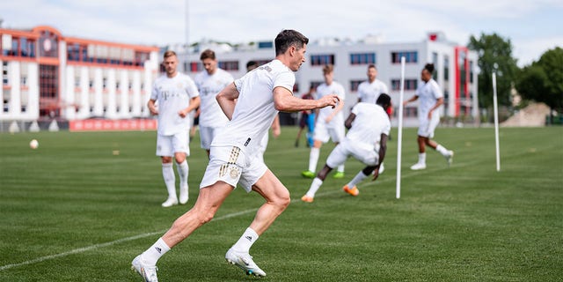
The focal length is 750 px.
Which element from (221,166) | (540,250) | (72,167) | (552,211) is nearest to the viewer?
(221,166)

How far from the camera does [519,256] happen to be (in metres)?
7.10

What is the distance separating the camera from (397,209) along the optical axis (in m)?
10.6

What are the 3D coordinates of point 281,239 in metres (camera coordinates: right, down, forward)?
(0.00, 1.06, 8.13)

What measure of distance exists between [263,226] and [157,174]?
35.9 ft

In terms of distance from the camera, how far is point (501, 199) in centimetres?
1168

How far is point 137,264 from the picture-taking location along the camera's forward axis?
585 centimetres

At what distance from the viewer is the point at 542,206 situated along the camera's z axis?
10.8 meters

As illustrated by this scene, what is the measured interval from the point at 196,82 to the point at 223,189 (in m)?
6.80

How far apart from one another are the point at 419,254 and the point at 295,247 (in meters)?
1.26

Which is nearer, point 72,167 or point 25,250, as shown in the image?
point 25,250

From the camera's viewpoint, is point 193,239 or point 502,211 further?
point 502,211

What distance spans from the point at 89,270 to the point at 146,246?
123 cm

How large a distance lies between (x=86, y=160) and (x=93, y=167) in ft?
9.55

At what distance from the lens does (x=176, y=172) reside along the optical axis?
57.0 feet

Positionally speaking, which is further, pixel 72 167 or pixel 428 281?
pixel 72 167

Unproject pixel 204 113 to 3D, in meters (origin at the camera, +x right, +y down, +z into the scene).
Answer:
(-1.28, -0.46, 12.49)

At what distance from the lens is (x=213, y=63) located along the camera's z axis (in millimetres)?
12070

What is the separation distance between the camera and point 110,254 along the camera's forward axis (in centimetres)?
734

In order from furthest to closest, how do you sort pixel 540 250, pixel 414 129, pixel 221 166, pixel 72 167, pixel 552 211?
1. pixel 414 129
2. pixel 72 167
3. pixel 552 211
4. pixel 540 250
5. pixel 221 166

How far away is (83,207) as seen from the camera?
11055 millimetres

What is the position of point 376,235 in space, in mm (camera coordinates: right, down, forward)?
(1048, 1048, 8320)

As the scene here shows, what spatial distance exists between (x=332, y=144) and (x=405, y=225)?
2261 centimetres
